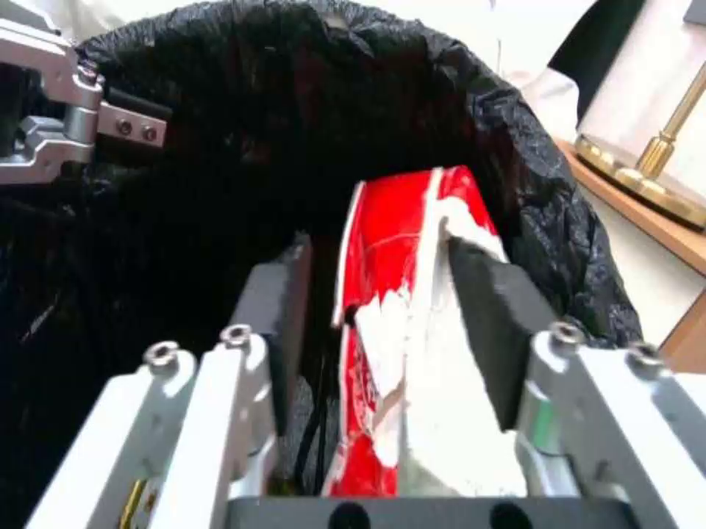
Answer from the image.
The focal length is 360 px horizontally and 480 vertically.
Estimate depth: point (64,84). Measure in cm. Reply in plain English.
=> It's 12.6 centimeters away.
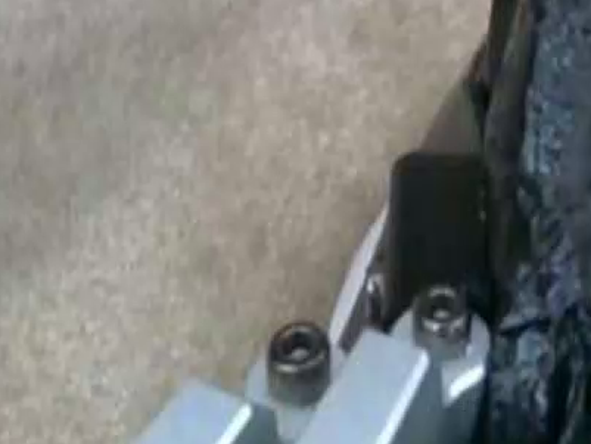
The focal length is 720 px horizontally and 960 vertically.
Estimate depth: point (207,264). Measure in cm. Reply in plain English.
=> It's 34.8 centimeters away.
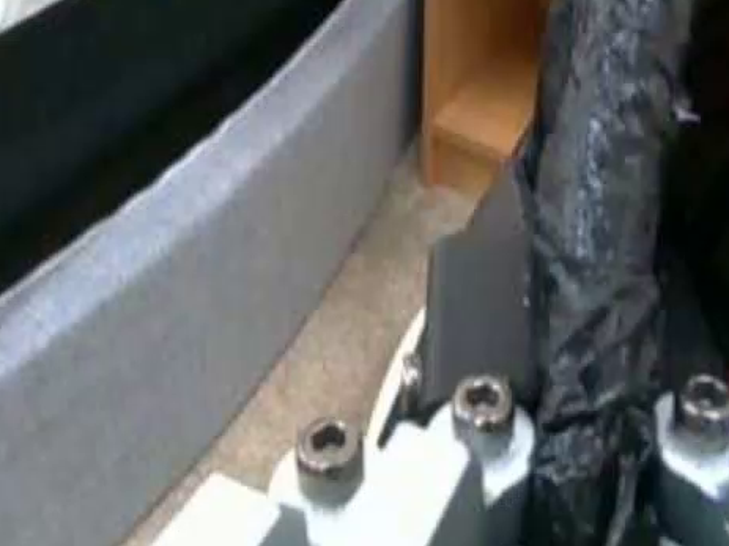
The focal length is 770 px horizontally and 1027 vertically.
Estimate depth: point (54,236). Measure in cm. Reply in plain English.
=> It's 57.8 centimeters away.
